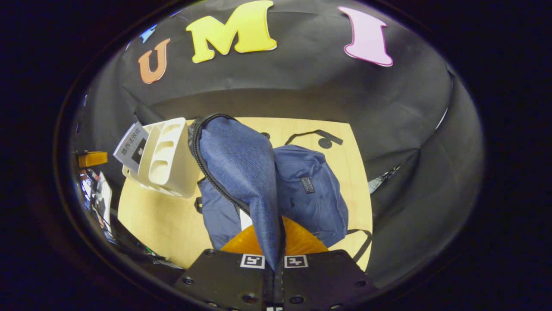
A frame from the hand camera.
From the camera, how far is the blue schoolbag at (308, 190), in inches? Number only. 14.7
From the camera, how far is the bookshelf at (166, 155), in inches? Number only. 13.9
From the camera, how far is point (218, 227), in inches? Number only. 13.3
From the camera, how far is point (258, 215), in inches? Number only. 3.8
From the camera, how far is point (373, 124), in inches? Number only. 20.0
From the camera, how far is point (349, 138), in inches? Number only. 21.1
